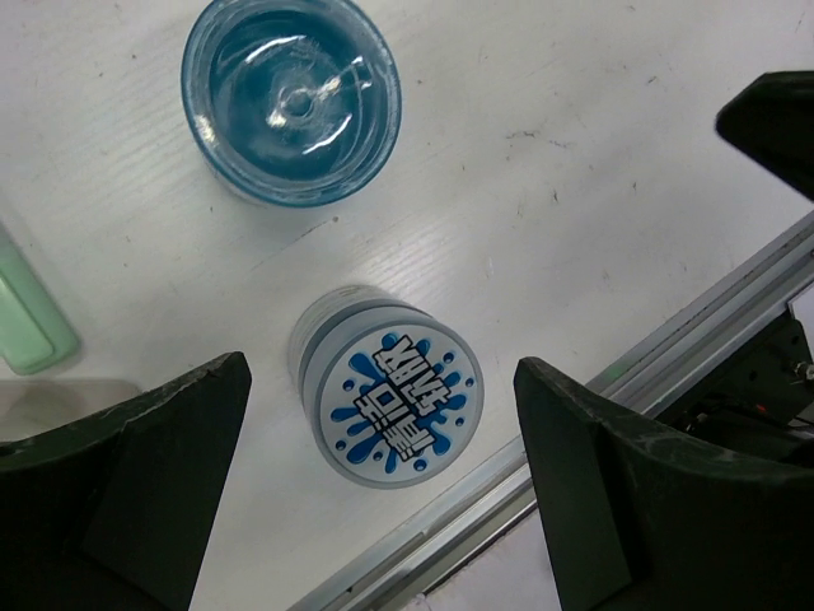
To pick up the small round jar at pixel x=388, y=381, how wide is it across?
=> 2.5 inches.
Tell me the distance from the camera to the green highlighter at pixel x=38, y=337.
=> 7.2 inches.
